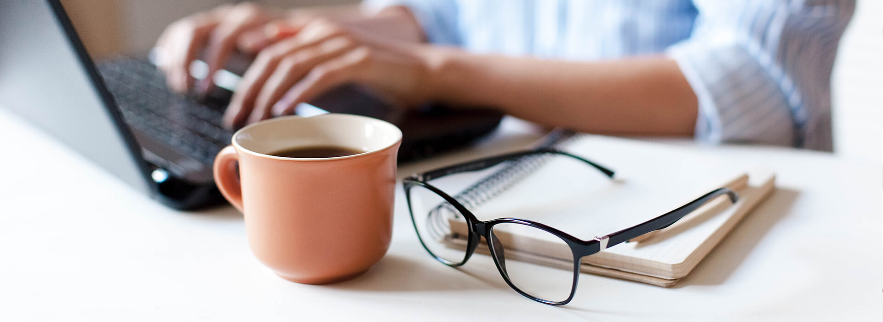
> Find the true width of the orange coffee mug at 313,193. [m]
0.085 metres
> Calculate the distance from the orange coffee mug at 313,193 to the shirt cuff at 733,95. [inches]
15.1 inches
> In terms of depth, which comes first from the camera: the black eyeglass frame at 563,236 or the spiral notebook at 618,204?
the black eyeglass frame
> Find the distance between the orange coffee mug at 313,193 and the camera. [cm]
32.9 centimetres
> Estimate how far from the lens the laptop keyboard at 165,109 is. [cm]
59.7 centimetres
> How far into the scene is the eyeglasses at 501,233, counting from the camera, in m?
0.370 metres
